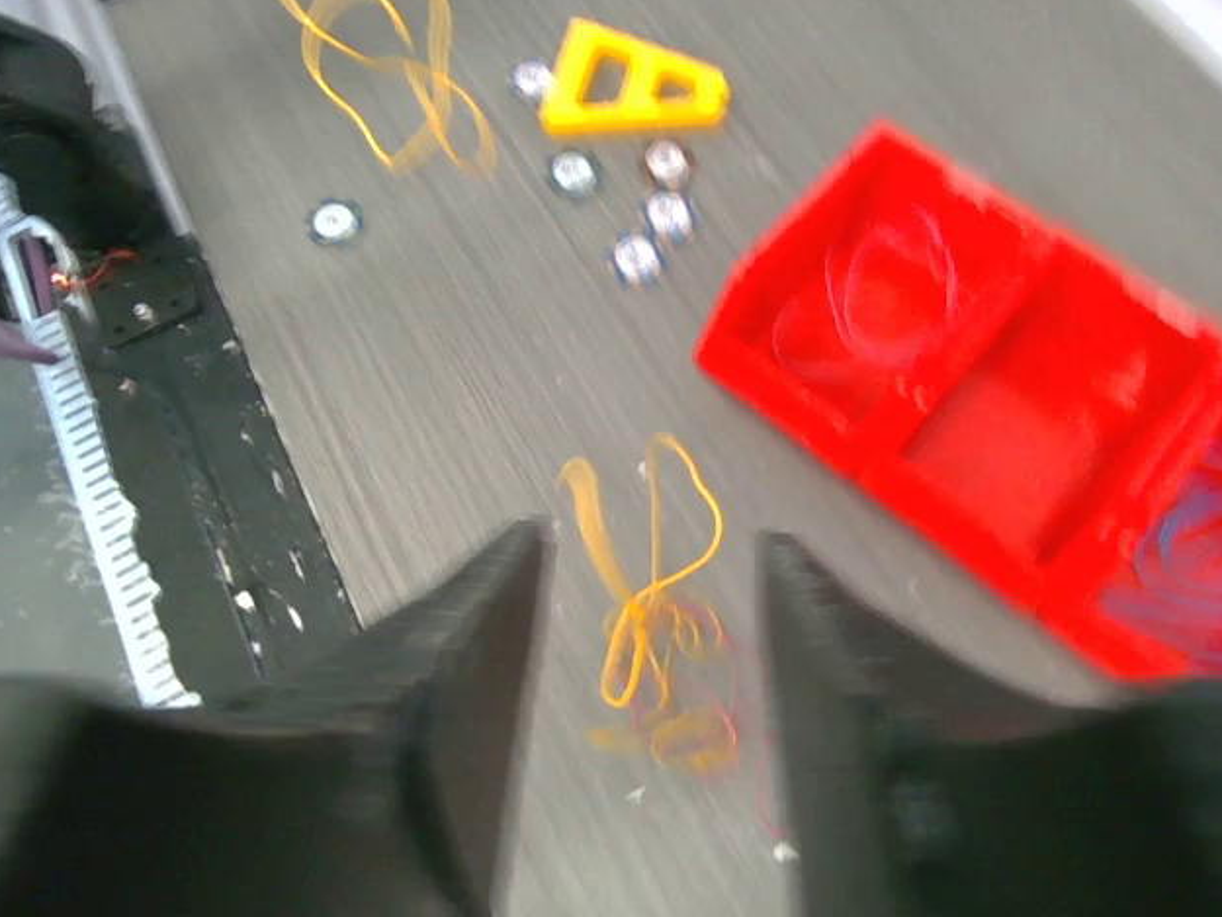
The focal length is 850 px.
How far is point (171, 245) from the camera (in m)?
0.600
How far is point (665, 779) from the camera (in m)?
0.457
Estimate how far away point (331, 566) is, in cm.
51.5
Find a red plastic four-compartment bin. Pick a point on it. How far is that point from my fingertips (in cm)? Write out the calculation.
Where the fingertips would meet: pixel (648, 546), depth ≈ 14.9 cm
Red plastic four-compartment bin: pixel (998, 380), depth ≈ 52.1 cm
Forward = object depth − fingertip depth = 52.1 − 14.9 = 37.2 cm
Right of the fingertips ≈ 20.9 cm
Down from the fingertips ≈ -6.0 cm
Distance = √(forward² + right² + down²) = √(37.2² + 20.9² + (-6.0)²) = 43.1 cm
